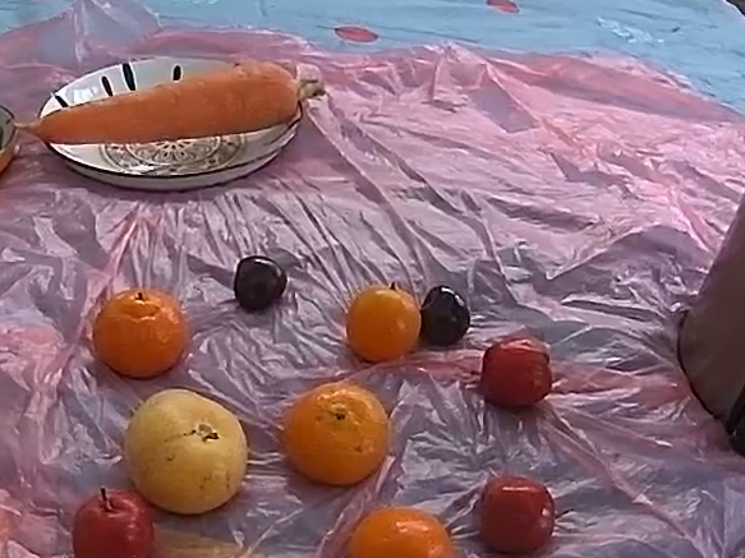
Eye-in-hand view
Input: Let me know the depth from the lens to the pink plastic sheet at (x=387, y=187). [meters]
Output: around 0.483m
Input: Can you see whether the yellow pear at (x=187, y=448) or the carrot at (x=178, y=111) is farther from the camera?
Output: the carrot
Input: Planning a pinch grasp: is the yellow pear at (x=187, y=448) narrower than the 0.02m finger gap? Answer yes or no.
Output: no
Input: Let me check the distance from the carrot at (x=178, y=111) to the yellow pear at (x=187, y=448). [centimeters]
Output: around 29.6cm
